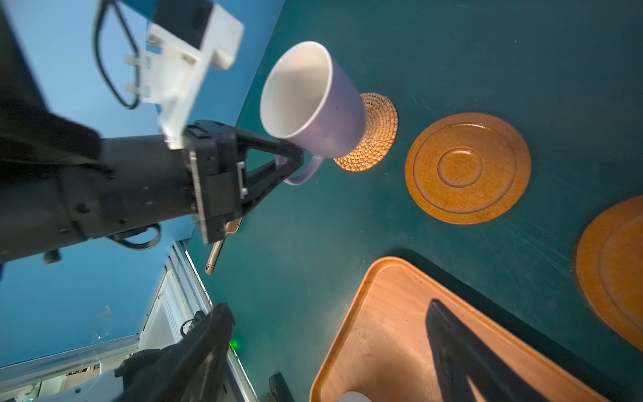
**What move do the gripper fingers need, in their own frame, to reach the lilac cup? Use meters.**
0.004 metres right / 0.051 metres up / 0.124 metres forward

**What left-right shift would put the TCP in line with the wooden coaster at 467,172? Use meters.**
0.149 metres right

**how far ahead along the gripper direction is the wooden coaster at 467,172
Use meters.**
Roughly 0.147 metres

